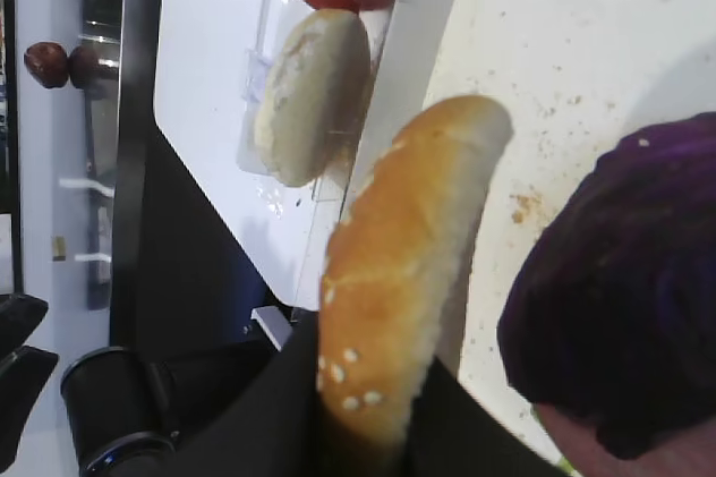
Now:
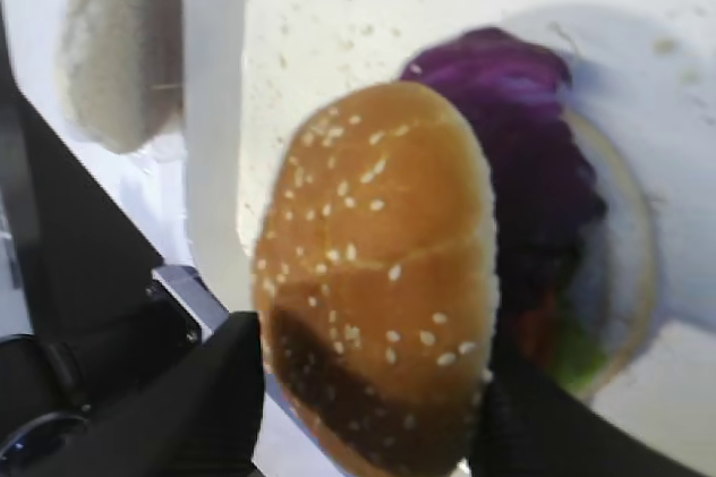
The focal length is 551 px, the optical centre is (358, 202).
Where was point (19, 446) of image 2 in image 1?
[108, 460]
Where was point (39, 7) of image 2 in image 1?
[198, 53]
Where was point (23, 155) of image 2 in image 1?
[141, 184]
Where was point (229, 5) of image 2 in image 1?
[419, 64]
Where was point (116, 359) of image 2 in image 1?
[209, 390]
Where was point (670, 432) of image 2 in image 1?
out of view
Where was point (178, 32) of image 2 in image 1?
[358, 84]
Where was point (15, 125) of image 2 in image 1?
[141, 155]
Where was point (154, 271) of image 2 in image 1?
[255, 311]
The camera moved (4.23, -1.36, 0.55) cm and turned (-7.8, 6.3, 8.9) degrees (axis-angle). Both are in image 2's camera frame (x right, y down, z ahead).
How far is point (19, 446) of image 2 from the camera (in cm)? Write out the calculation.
Match in image 1: (108, 460)
Lens distortion: small
Without the rotation = (108, 460) rotated by (7.8, -6.3, -8.9) degrees = (86, 424)
Shift in x = 86 - 19 = 67 px
Pixels from centre = 86 - 358 = -272 px
Depth = (focal length * move right - pixels from centre * move ahead) / shift = (551 * 4.23 - (-272) * 0.55) / 67 = (2330.73 - (-149.6)) / 67 = 2480.33 / 67 = 37.0 cm
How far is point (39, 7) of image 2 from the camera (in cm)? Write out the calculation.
Match in image 1: (198, 53)
Lens distortion: small
Without the rotation = (198, 53) rotated by (7.8, -6.3, -8.9) degrees = (91, -5)
Shift in x = 91 - 39 = 52 px
Pixels from centre = 91 - 358 = -267 px
Depth = (focal length * move right - pixels from centre * move ahead) / shift = (551 * 4.23 - (-267) * 0.55) / 52 = (2330.73 - (-146.85)) / 52 = 2477.58 / 52 = 47.6 cm
